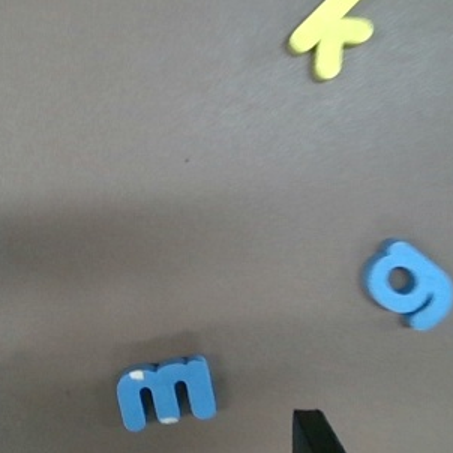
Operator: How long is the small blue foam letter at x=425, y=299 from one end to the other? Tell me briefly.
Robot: That's around 1.3 inches.
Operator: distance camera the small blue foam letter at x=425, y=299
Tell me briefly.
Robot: About 8.4 inches.
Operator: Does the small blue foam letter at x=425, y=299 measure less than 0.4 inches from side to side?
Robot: Nope.
